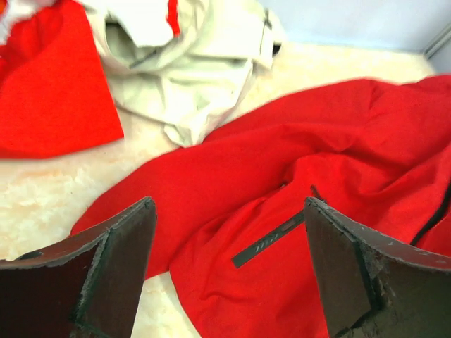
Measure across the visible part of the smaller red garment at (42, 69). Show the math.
True size ≈ 20.7 cm
Endpoints: (29, 18), (64, 154)
Apparent size = √((64 − 29)² + (154 − 18)²) = 140 px
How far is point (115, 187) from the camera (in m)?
0.380
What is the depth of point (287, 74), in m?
0.620
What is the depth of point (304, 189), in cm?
42.8
